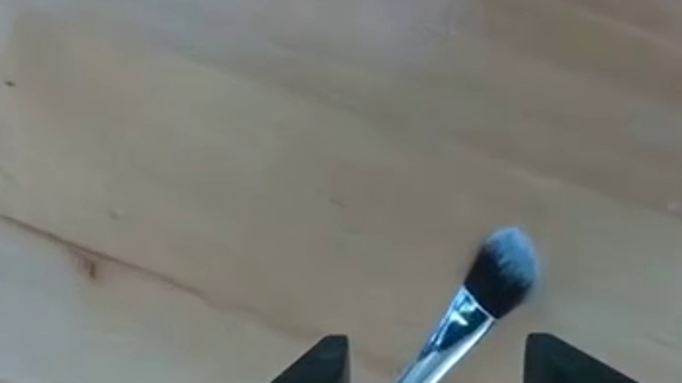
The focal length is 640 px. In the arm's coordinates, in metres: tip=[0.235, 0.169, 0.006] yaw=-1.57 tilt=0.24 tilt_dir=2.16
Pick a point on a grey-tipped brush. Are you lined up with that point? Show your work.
Grey-tipped brush: at (456, 335)
Spot straight below the gripper: (460, 313)
Offset right in the picture ≈ -0.001 m
Offset up in the picture ≈ -0.005 m
Picture right, in the arm's axes = (cos(yaw), sin(yaw)) = (cos(-1.57), sin(-1.57)) = (0.001, -1.000)
Picture up, in the arm's axes = (-sin(yaw), cos(yaw)) = (1.000, 0.001)
Move = offset right · picture right + offset up · picture up = -0.001 · (0.001, -1.000) + (-0.005) · (1.000, 0.001) = (-0.005, 0.001) m
Target = tip + move = (0.235, 0.169) + (-0.005, 0.001) = (0.230, 0.170) m
Length of the move = √((-0.005)² + 0.001²) = 0.005 m
Lined up (within 0.02 m)? 0.005 < 0.02, so yes
